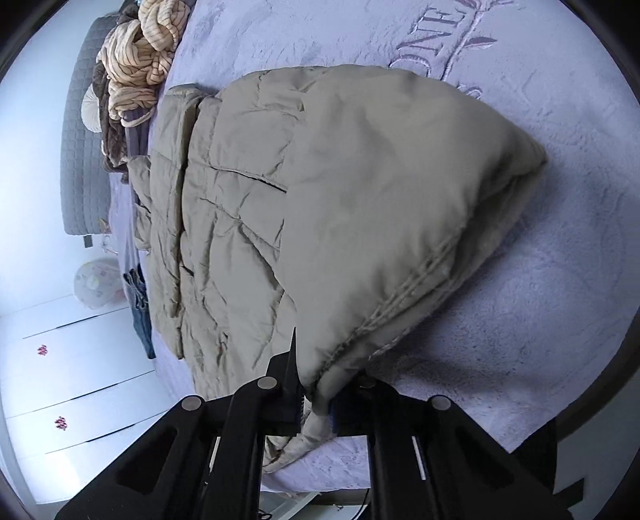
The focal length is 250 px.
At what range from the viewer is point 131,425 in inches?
46.57

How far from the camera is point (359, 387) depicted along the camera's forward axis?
0.079 metres

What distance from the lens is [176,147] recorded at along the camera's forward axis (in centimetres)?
24.3

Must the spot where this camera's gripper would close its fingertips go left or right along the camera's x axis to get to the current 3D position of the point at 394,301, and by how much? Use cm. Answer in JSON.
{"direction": "right", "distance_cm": 2.2}

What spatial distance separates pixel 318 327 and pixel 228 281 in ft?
0.510

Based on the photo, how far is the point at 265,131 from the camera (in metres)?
0.144

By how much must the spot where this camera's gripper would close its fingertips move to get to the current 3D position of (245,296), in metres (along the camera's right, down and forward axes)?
(-0.055, -0.018, 0.059)

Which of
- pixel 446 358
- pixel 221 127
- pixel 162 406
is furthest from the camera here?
pixel 162 406

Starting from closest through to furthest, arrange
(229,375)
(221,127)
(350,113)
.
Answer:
1. (350,113)
2. (221,127)
3. (229,375)

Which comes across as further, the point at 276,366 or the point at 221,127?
the point at 221,127

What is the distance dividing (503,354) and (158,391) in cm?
216.7

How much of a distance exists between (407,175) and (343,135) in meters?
0.032

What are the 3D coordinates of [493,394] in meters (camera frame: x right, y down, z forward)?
(0.088, 0.059, 0.085)

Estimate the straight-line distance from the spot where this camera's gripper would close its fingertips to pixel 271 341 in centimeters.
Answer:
5.4

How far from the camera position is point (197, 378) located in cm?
40.4

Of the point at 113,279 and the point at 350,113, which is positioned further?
the point at 113,279

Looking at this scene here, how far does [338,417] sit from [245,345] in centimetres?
15.2

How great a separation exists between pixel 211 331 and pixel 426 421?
28.3 cm

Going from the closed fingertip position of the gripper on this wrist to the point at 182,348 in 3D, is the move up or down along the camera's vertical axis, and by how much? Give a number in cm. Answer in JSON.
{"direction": "down", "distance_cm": 12.3}

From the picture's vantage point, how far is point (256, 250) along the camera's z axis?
0.165 meters

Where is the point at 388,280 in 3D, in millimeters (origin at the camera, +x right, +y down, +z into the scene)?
(21, 2, 66)

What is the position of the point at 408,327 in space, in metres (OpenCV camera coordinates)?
(0.030, 0.017, 0.073)

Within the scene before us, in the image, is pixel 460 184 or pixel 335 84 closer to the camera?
pixel 460 184

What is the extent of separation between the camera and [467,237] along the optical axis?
0.206 ft

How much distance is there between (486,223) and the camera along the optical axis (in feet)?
0.202

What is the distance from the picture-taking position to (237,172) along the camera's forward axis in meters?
0.179

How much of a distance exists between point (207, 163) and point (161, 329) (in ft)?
1.485
